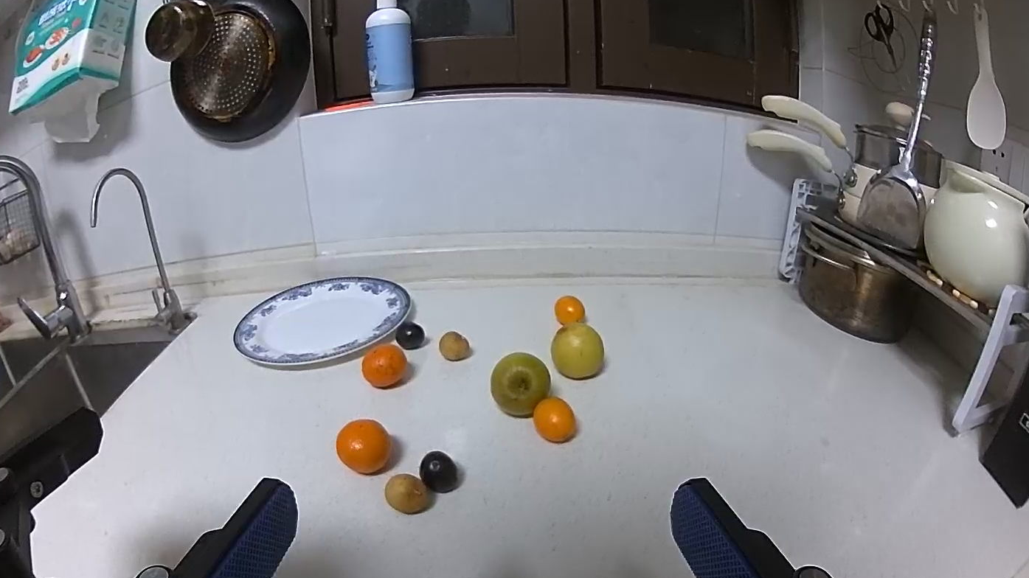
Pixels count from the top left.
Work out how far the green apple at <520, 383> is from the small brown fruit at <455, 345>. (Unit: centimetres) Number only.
10.6

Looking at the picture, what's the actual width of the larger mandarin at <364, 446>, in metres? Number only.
0.042

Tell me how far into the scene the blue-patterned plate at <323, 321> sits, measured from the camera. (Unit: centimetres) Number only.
53.0

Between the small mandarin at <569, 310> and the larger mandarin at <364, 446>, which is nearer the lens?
larger mandarin

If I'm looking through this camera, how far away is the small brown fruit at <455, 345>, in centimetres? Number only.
44.0

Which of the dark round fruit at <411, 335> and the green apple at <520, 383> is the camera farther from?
dark round fruit

